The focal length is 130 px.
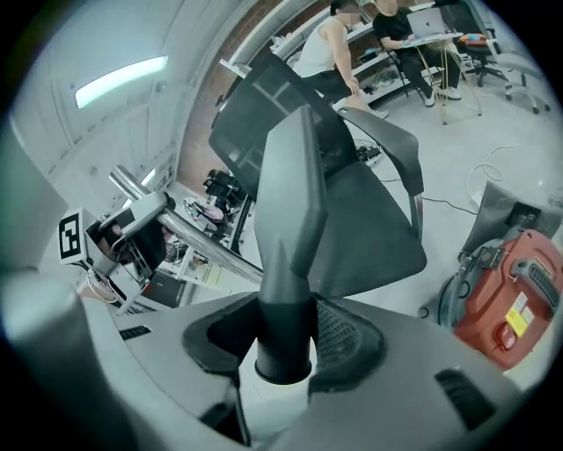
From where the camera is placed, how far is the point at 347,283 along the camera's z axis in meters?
0.314

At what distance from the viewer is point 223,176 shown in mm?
2725

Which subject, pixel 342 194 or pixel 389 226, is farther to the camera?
pixel 342 194

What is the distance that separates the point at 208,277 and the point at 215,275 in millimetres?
147

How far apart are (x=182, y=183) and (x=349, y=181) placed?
604.3 centimetres

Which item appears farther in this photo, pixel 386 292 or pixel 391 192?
pixel 391 192

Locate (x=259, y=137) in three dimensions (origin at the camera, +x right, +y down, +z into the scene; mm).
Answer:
(-101, -366, 478)

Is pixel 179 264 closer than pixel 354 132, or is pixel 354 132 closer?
pixel 354 132

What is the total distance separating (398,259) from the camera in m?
0.246

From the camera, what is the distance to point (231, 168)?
586mm

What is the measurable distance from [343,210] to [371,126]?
0.885 feet

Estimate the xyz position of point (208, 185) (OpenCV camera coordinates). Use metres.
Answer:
(-1.609, -0.897, 2.540)

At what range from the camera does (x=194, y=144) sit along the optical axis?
293.4 centimetres

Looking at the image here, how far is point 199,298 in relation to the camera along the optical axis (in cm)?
304.6

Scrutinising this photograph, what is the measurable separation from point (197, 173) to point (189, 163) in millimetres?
437

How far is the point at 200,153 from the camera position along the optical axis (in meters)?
3.156

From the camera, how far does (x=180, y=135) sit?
2.629 meters
